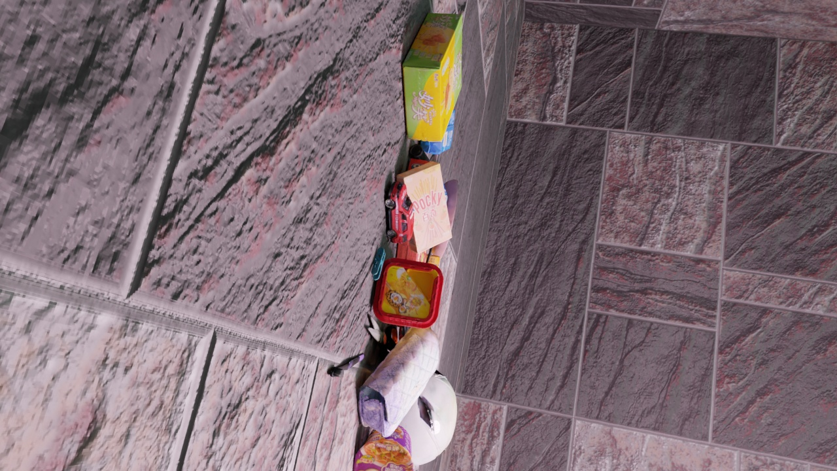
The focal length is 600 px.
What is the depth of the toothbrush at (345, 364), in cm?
94.7
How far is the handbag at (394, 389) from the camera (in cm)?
110.6
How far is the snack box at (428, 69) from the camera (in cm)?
112.4
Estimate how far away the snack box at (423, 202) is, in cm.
112.6
